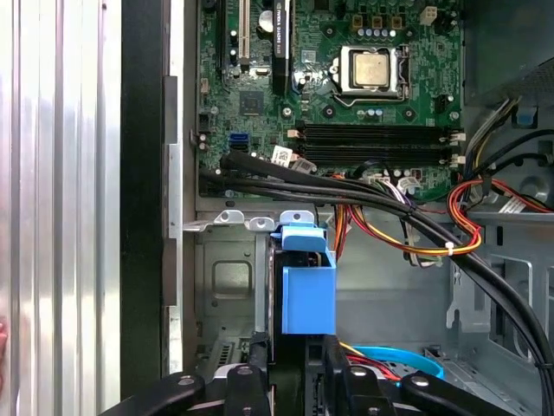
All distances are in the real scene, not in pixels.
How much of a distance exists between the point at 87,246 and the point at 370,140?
282mm

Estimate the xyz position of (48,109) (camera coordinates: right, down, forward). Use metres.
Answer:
(-0.217, -0.097, 0.322)

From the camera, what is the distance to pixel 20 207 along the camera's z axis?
321 mm

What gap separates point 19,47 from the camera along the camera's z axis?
1.050ft

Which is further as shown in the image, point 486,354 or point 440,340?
point 440,340

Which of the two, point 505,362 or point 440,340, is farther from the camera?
point 440,340

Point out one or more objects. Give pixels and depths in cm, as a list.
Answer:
- motherboard [346,104]: 31.0 cm

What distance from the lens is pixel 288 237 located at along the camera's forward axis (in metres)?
0.135

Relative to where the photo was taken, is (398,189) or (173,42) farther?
(398,189)

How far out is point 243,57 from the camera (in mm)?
298

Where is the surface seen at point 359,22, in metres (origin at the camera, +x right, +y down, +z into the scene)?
(0.075, -0.174, 0.310)

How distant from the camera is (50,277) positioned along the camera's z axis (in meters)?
0.322

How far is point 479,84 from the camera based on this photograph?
30.8 cm

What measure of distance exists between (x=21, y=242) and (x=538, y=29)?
1.517 feet

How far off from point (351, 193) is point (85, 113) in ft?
0.856

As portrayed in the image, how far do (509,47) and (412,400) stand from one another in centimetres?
29.0

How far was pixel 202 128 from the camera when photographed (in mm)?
302

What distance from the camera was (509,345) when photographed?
27.1 cm
